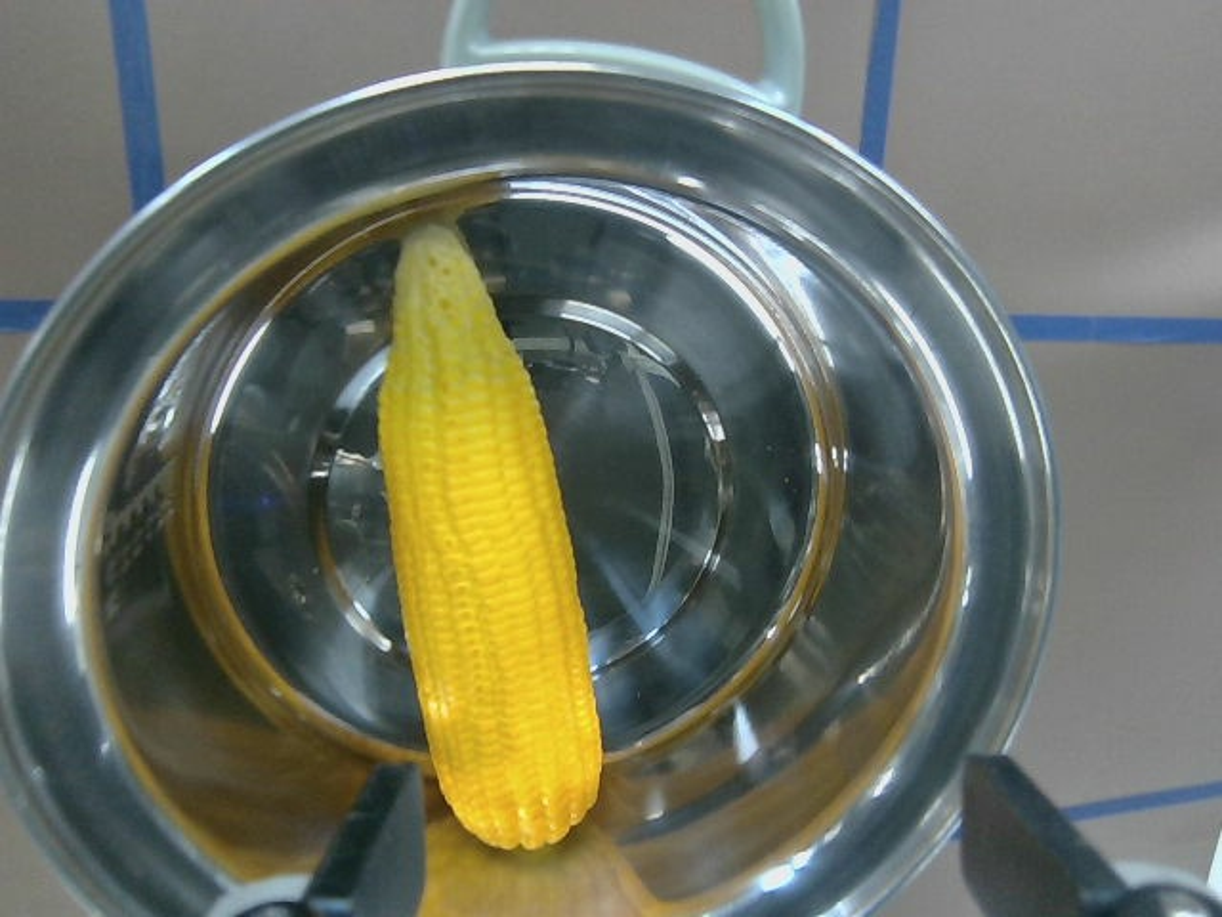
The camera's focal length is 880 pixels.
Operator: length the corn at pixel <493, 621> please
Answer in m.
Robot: 0.176 metres.
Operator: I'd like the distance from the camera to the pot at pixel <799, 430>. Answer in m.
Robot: 0.273 metres.
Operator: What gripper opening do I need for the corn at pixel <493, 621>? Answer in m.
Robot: 0.045 metres.
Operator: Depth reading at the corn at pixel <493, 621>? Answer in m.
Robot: 0.230 metres.
